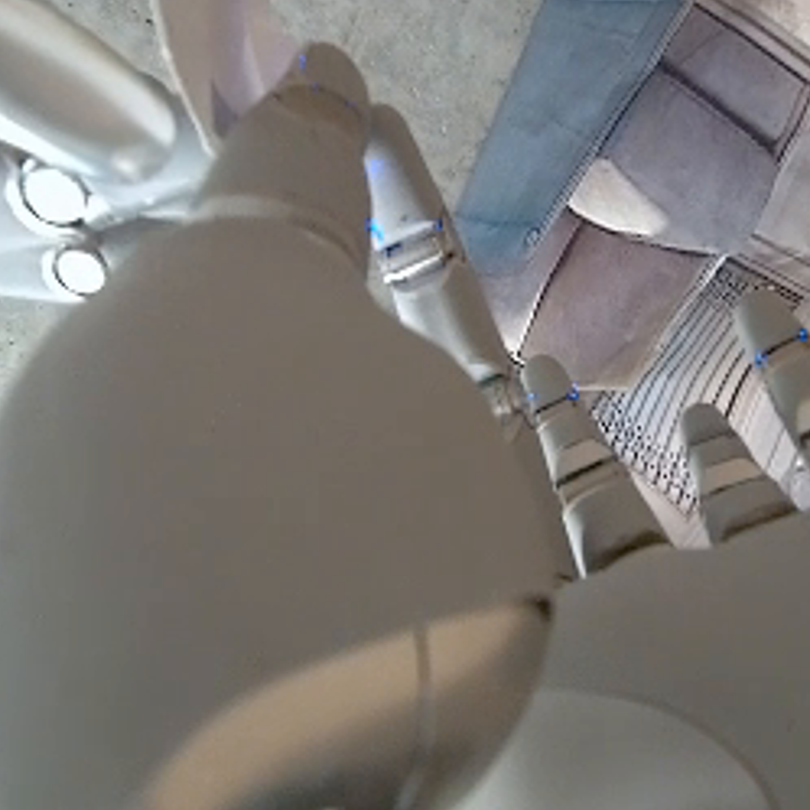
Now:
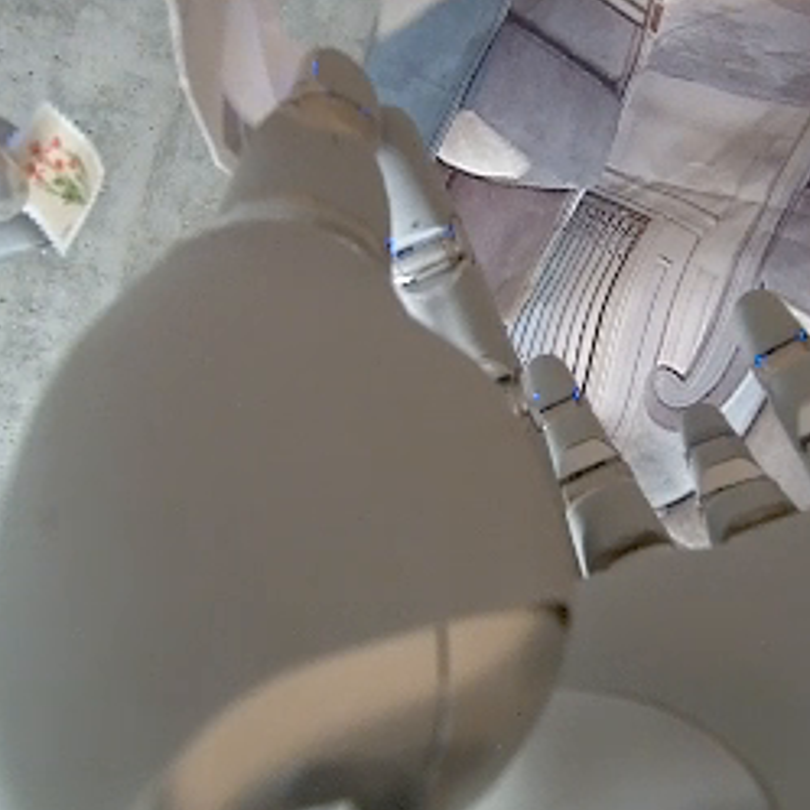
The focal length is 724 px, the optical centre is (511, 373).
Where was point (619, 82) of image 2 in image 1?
[778, 143]
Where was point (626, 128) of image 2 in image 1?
[781, 194]
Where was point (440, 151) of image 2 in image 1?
[571, 200]
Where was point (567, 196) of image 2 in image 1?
[705, 261]
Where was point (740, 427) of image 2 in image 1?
out of view
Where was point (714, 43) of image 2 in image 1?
out of view
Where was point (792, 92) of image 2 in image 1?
out of view
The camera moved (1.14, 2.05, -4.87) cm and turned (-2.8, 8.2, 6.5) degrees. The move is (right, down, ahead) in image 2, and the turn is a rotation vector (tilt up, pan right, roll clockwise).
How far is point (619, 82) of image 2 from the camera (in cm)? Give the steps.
Same point in image 1: (778, 143)
Lens distortion: small, but non-square pixels can throw off triangulation
Depth ≈ 63.6 cm
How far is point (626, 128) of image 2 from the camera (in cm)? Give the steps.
Same point in image 1: (781, 194)
Lens distortion: small, but non-square pixels can throw off triangulation
Depth ≈ 63.4 cm
